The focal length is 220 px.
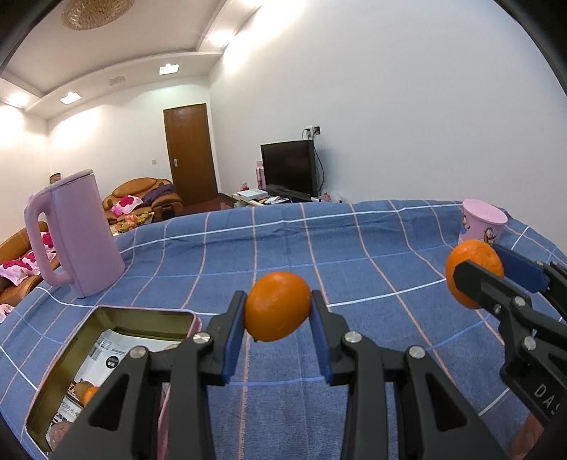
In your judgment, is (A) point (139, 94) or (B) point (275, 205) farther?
(A) point (139, 94)

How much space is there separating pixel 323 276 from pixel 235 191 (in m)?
3.524

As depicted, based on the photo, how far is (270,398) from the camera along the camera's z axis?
13.9 centimetres

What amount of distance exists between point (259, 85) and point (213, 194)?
271.7cm

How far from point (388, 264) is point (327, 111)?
4.774 ft

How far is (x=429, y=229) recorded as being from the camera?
0.338 metres

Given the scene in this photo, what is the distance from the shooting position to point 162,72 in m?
2.583

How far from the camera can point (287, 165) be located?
1.761 meters

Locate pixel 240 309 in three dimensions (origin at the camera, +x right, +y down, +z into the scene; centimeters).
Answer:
(-1.8, 3.3, 9.9)

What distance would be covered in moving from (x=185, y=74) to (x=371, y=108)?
3.939 meters

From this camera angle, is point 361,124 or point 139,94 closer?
point 361,124

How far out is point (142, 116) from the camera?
2985 millimetres

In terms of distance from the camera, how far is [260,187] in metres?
2.399

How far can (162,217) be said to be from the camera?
2.829 m

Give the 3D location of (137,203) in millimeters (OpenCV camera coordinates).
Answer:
(-2125, -589, 2769)

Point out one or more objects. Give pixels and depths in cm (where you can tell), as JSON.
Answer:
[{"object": "lilac electric kettle", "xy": [76, 233]}, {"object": "open tin box", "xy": [106, 339], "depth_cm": 18.2}, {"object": "counter", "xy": [354, 247], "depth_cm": 34.0}]

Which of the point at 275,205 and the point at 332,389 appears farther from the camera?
the point at 275,205

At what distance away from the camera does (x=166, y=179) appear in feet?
11.419
